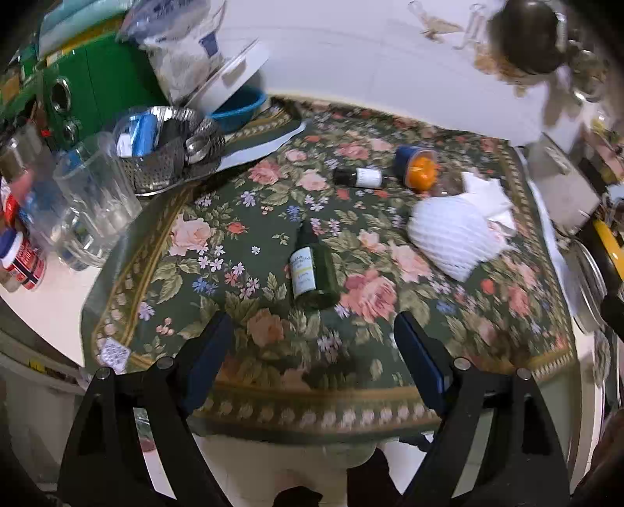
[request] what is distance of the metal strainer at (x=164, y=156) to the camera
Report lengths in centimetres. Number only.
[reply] 22.1
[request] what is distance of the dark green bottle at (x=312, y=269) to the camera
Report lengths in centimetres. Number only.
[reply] 21.5
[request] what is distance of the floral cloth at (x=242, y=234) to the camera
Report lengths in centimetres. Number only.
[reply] 26.1
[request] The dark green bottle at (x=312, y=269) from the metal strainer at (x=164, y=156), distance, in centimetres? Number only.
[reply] 21.1
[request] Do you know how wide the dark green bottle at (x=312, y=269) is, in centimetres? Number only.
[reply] 4.0
